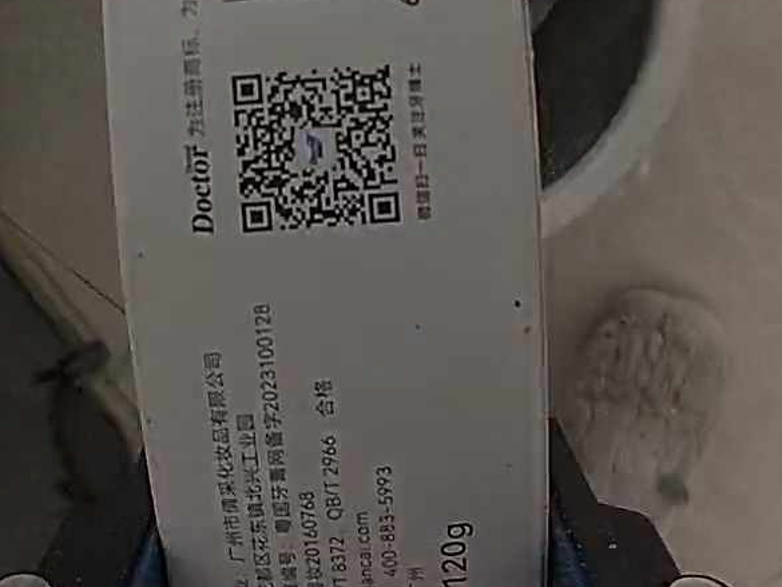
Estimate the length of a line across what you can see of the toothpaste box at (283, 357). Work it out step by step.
Real size: about 4.8 cm
Edge pixels: (133, 367), (543, 340)
Size in pixels = sqrt((543 - 133)^2 + (367 - 340)^2) = 411 px
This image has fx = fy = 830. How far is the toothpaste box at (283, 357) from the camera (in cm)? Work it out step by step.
Distance from the camera = focal length * real size / size in pixels = 830 * 4.8 / 411 = 9.7 cm
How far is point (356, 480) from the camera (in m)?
0.10
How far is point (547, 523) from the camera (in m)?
0.10
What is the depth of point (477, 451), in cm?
9.6
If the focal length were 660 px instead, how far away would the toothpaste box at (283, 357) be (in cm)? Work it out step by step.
Distance from the camera = focal length * real size / size in pixels = 660 * 4.8 / 411 = 7.7 cm
